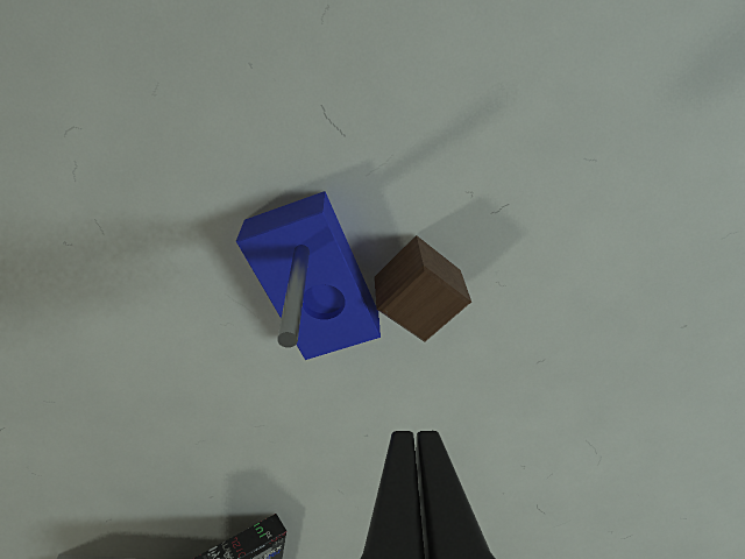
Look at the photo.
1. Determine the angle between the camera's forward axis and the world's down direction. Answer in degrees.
33°
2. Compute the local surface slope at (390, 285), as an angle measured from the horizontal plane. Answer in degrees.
90°
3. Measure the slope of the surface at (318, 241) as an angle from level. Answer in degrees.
0°
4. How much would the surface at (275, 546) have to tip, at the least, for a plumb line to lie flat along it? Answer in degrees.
55°
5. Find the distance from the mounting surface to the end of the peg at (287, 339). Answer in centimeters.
5.3 cm
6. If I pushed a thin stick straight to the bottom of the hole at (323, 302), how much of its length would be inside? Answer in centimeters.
0.4 cm
